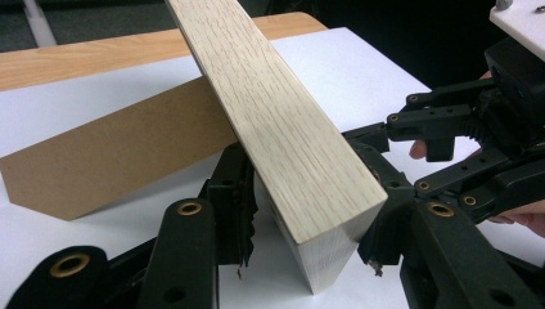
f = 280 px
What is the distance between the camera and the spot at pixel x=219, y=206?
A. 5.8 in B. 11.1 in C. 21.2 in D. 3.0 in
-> D
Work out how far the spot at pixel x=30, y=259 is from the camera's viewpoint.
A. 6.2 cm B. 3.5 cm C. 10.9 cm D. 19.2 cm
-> D
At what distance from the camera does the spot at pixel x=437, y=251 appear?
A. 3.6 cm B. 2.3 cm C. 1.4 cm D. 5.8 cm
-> D
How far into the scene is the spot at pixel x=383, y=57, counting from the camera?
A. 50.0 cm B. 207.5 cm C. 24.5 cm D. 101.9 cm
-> A
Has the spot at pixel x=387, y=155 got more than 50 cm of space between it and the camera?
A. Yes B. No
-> B
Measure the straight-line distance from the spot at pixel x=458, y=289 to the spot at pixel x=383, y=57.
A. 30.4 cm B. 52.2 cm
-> B
